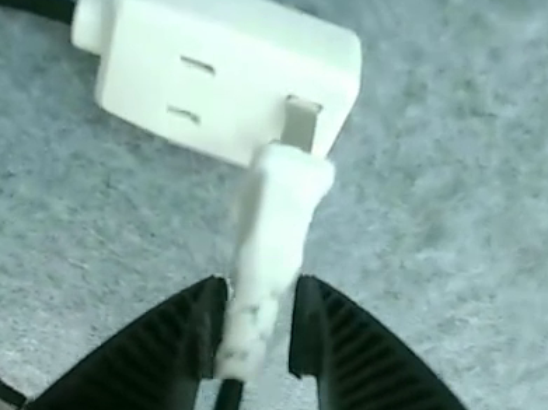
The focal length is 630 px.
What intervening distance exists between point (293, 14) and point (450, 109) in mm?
42

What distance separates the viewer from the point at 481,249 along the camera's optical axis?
0.552 feet

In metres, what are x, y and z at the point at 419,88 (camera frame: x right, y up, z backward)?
(0.032, 0.025, -0.137)

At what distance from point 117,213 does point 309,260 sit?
54mm

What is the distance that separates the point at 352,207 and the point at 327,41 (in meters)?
0.052

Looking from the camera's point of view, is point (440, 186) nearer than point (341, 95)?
No

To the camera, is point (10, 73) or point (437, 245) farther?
point (437, 245)

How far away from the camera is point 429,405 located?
0.093m

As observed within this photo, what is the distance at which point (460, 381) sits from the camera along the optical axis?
210 mm

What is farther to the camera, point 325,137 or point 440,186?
point 440,186

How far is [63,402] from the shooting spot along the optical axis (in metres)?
0.090

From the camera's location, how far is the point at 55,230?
0.177m

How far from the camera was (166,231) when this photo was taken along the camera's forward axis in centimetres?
17.4

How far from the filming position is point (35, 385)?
233 mm

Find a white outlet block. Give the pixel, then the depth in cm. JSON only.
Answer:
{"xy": [215, 66], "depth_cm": 12.1}

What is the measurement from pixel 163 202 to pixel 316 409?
0.104 m

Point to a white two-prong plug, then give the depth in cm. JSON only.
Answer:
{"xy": [274, 211], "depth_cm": 11.7}

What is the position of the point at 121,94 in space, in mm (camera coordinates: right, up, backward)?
(-31, 23, -129)

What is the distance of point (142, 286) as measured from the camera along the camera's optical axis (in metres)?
0.190
